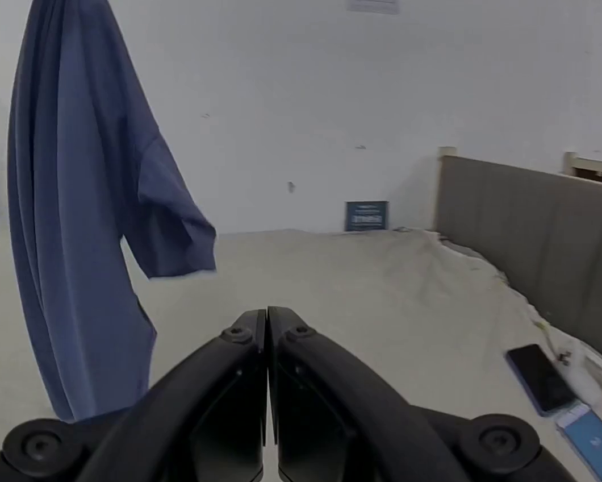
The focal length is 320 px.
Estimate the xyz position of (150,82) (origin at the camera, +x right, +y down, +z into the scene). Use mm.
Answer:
(-563, -572, 1005)

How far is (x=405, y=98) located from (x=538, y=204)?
2.120 feet

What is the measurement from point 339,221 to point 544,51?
3.992ft

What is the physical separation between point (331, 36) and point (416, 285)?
34.46 inches

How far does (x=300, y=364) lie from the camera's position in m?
0.082

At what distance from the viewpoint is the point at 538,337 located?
1.629ft

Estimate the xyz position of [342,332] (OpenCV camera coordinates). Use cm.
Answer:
(7.8, 17.3, 59.4)

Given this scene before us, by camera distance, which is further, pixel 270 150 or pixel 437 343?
pixel 270 150

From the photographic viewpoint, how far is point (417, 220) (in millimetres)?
1227

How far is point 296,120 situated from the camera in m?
1.084

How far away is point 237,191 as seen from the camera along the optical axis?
1.159 metres

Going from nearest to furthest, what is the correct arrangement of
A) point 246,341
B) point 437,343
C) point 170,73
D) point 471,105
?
1. point 246,341
2. point 437,343
3. point 170,73
4. point 471,105

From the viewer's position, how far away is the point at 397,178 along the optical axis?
3.837 ft

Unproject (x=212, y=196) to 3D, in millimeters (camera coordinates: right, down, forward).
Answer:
(-330, -158, 1162)

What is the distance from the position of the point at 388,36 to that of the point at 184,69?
0.771 meters

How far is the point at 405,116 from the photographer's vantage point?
43.10 inches

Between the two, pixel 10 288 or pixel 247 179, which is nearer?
pixel 10 288

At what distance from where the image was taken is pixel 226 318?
62.8cm

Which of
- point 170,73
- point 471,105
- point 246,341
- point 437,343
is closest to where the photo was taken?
point 246,341

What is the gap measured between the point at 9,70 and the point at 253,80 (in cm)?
120.9

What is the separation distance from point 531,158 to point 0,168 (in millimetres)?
2470

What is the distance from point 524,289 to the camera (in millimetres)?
654

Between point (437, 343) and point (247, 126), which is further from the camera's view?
point (247, 126)
